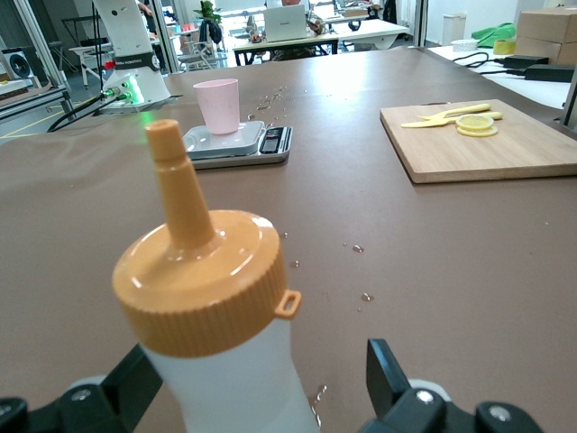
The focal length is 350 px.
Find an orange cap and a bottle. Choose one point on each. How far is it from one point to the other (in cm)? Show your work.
Orange cap: at (199, 283), depth ~ 9.4 cm
Bottle: at (209, 306), depth ~ 9.1 cm
Gap in the image plane ~ 0.6 cm
Depth gap = 9.4 - 9.1 = 0.3 cm
Total distance = sqrt(gap in the image plane**2 + depth gap**2) = sqrt(0.6**2 + 0.3**2) = 0.7 cm
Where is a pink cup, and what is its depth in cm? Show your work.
Pixel: (217, 95)
Opposite edges: (215, 80), (220, 133)
Size in the image = sqrt((220 - 215)**2 + (133 - 80)**2) = 53 px
Real size ~ 8.7 cm
Distance = focal length * real size / size in the image = 350 * 8.7 / 53 = 57.5 cm
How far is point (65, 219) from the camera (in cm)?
48.6
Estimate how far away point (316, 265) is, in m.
0.344
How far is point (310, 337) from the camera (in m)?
0.271
